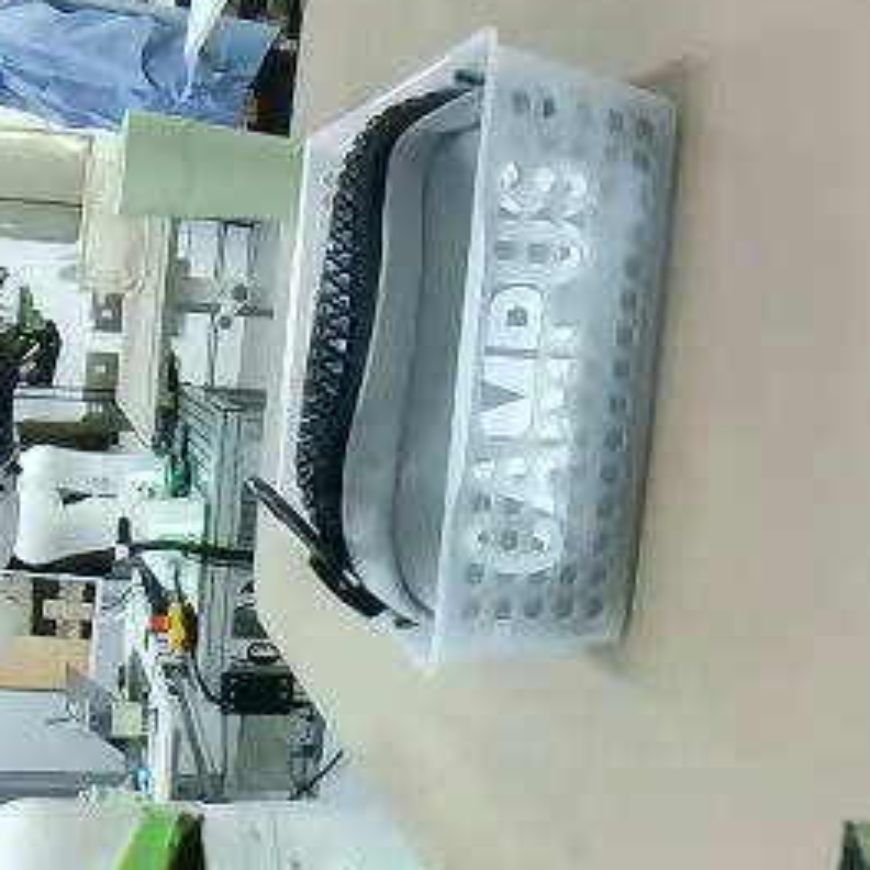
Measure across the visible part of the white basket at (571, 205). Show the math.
True span ~ 19.8 cm
Opposite edges: (439, 661), (499, 45)
Apparent span = sqrt((499 - 439)**2 + (661 - 45)**2) = 619 px
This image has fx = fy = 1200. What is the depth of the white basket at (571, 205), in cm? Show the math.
Distance = focal length * true span / apparent span = 1200 * 19.8 / 619 = 38.4 cm
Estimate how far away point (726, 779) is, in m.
0.386
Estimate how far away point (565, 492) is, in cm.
40.5
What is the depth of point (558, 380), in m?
0.397
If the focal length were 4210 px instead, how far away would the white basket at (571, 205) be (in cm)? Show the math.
Distance = focal length * true span / apparent span = 4210 * 19.8 / 619 = 134.7 cm
